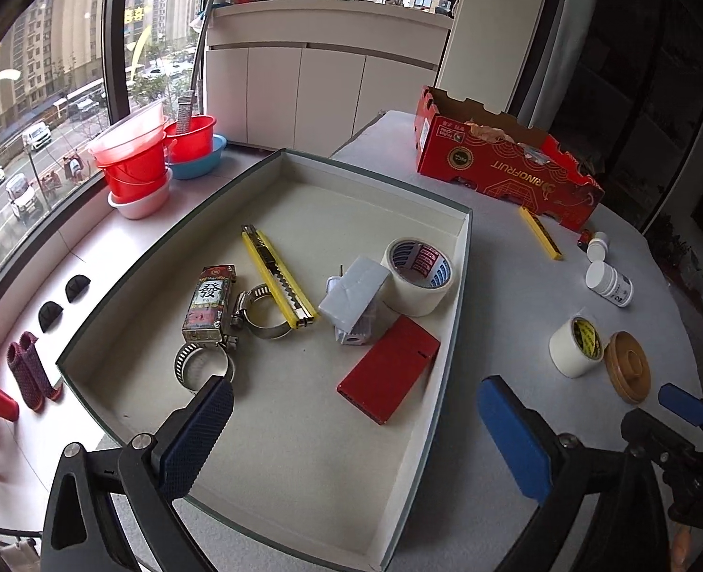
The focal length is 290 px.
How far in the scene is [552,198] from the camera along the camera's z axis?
13.12 inches

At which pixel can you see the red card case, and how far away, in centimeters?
(388, 375), 16.1 centimeters

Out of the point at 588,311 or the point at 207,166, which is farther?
the point at 207,166

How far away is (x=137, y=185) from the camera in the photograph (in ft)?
2.90

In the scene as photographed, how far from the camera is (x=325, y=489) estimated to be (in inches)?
4.85

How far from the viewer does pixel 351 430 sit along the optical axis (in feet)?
0.48

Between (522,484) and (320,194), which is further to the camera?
(320,194)

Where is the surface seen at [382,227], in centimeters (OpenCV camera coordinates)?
(2.8, -5.4, 26.4)

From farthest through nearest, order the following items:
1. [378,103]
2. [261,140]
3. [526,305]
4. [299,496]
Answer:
1. [261,140]
2. [378,103]
3. [526,305]
4. [299,496]

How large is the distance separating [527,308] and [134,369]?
1.031ft

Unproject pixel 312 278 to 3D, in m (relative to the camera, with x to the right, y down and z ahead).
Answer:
(-0.028, -0.005, 0.211)

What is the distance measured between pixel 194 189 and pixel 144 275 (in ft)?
4.01

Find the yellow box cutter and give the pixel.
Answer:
(277, 275)

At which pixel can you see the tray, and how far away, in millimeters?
(459, 285), 185 millimeters

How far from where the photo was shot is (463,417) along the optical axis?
0.16 metres

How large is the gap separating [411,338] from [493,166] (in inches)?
11.00

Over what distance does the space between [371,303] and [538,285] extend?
0.20 metres

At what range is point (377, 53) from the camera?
869 mm

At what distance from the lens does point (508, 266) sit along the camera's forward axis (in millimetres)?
265

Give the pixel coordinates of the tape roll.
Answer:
(419,275)

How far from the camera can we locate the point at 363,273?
17.9cm
